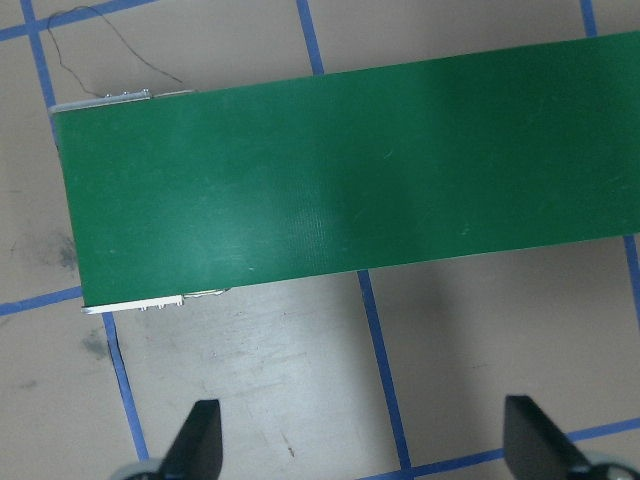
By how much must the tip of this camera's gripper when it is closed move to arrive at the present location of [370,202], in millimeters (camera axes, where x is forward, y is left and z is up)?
(192, -23, 86)

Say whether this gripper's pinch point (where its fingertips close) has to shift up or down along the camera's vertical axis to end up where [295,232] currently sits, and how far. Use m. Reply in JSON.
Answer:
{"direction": "up", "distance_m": 0.064}

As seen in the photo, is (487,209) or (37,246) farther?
(37,246)

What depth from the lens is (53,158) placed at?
1.388ft

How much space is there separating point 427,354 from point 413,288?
6.3 cm

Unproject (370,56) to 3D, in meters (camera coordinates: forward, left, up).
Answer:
(0.412, -0.041, 0.163)

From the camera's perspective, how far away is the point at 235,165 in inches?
13.89

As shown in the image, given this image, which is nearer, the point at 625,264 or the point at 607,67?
the point at 607,67

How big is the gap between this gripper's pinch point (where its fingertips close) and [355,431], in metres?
0.300

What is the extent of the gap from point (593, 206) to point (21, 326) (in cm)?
50.7

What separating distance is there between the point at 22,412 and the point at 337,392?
30.1 cm

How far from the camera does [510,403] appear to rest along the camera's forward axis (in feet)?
0.462

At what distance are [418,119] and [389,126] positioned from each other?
2.3 cm

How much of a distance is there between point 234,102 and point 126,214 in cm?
11.9

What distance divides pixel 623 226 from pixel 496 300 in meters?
0.121

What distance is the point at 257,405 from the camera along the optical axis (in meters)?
0.434

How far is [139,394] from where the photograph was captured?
1.428ft

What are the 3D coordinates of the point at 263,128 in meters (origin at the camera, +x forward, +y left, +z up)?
(0.351, 0.046, 0.084)

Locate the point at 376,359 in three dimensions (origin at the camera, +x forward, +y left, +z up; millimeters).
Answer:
(430, -48, -112)

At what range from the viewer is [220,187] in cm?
35.4

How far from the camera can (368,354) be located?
0.429m

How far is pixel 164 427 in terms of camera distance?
1.434 feet

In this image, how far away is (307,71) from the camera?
41.4 cm

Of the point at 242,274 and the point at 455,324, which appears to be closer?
the point at 242,274

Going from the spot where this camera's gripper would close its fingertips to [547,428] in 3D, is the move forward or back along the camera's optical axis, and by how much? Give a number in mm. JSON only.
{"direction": "back", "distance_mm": 38}
